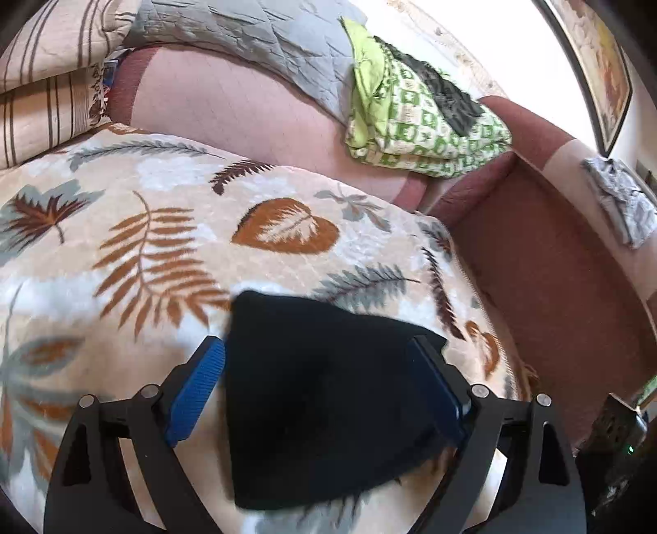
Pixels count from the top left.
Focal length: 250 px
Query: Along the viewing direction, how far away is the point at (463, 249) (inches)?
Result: Somewhere near 25.2 inches.
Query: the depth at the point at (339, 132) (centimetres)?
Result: I'd say 45.1 centimetres.
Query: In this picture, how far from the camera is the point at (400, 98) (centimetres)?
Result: That's 37.6 centimetres.
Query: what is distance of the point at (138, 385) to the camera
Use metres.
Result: It's about 0.120 metres away.
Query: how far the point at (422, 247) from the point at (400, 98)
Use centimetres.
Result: I get 29.8 centimetres.
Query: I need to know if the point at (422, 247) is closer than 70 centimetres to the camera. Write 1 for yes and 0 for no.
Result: 1
